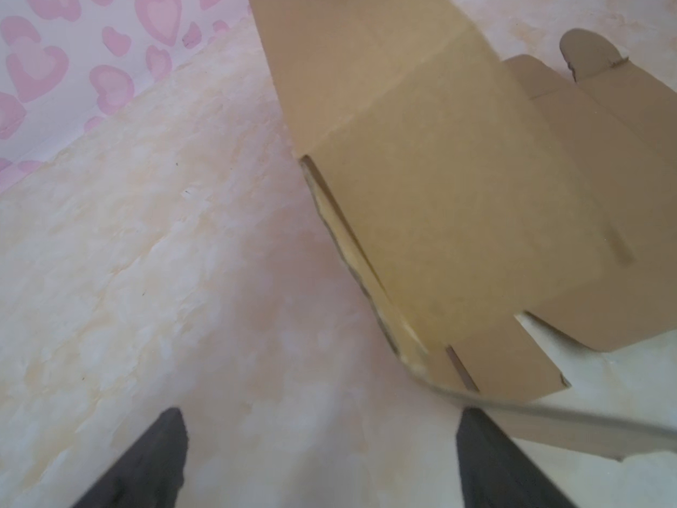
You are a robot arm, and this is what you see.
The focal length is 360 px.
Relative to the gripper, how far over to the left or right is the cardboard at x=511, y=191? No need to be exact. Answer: 4 cm right.
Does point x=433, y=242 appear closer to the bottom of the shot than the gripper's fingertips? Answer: No.
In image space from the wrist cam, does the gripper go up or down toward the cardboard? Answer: Up.
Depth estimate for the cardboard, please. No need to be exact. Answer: 8 cm.
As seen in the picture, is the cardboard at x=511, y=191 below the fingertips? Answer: No.
